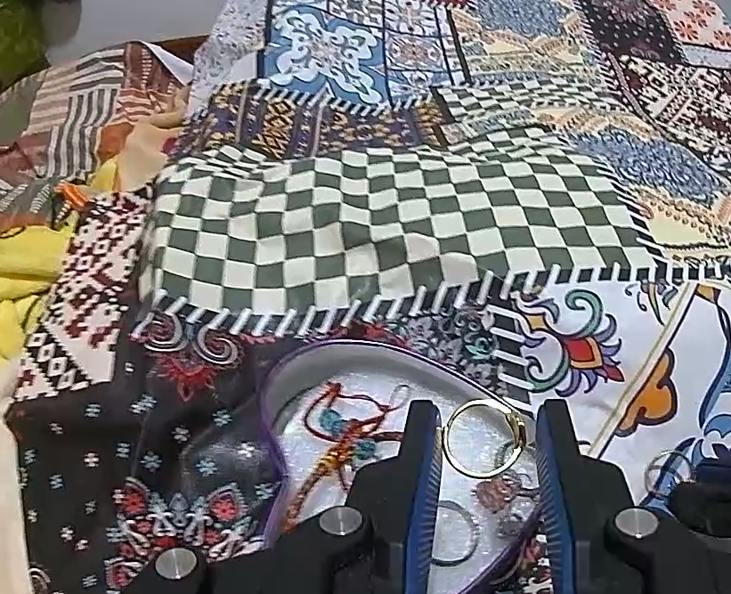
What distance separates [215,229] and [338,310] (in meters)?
0.08

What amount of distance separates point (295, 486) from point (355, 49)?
18.75 inches

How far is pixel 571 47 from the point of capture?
55.8 cm

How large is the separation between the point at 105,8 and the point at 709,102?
155.9 centimetres

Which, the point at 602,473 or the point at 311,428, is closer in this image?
the point at 602,473

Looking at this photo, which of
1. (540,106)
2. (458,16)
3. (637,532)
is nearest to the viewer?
(637,532)

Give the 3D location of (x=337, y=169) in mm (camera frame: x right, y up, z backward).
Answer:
(-17, 69, -294)

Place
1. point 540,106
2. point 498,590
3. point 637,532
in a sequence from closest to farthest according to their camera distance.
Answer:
point 637,532 < point 498,590 < point 540,106

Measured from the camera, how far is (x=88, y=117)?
2.648 ft

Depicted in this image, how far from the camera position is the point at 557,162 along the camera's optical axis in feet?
0.95

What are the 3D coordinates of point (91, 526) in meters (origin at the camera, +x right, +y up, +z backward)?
(-0.116, -0.091, -0.189)

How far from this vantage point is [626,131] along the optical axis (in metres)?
0.38

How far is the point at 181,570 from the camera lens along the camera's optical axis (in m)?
0.07

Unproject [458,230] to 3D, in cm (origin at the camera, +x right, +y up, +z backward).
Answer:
(4.3, 3.1, -24.9)

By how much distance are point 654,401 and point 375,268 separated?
13.5 cm

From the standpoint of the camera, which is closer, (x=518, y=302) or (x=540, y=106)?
(x=518, y=302)

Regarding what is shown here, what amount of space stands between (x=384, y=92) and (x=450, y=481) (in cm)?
42.7

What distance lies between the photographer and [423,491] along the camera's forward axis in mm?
93

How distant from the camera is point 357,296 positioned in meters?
0.24

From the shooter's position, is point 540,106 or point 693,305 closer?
point 693,305

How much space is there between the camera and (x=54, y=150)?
0.75m

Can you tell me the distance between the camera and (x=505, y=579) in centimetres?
16.4

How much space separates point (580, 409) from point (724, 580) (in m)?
0.15
